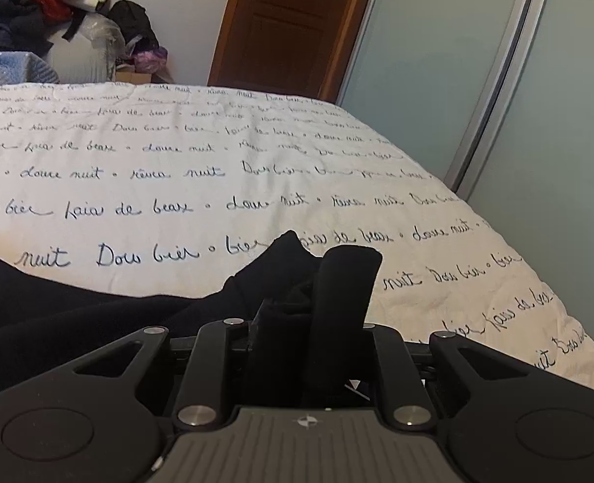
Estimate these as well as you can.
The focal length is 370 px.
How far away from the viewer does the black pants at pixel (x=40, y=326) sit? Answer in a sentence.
I'd estimate 14.7 cm.
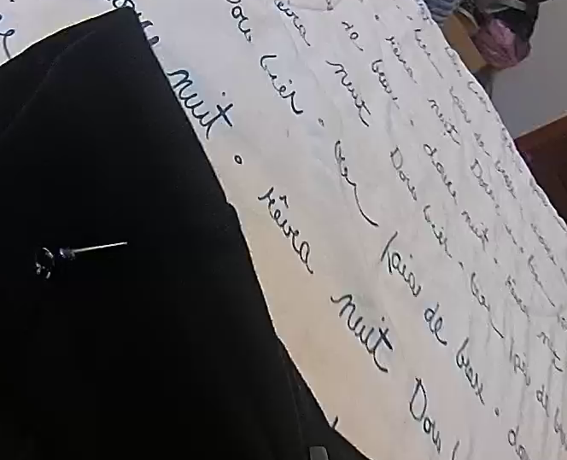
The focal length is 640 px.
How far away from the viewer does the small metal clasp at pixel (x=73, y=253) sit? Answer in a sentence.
I'd estimate 15.9 cm.
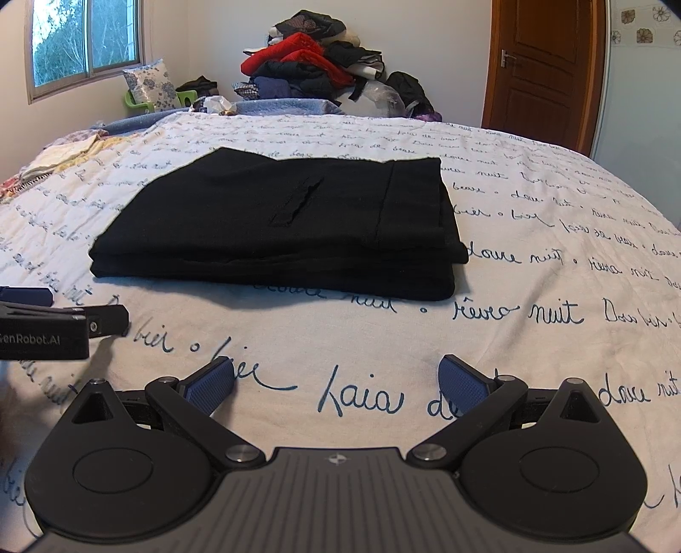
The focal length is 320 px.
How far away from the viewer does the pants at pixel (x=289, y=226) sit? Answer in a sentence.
I'd estimate 19.7 cm.
